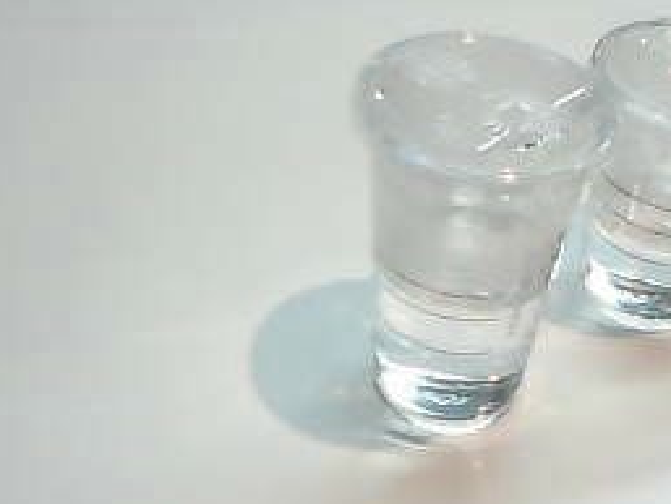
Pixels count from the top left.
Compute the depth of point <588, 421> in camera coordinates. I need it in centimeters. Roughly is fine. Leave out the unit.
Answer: 50
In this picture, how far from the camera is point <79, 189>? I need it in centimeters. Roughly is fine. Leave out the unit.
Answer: 61
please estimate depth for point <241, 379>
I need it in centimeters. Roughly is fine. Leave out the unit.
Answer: 52
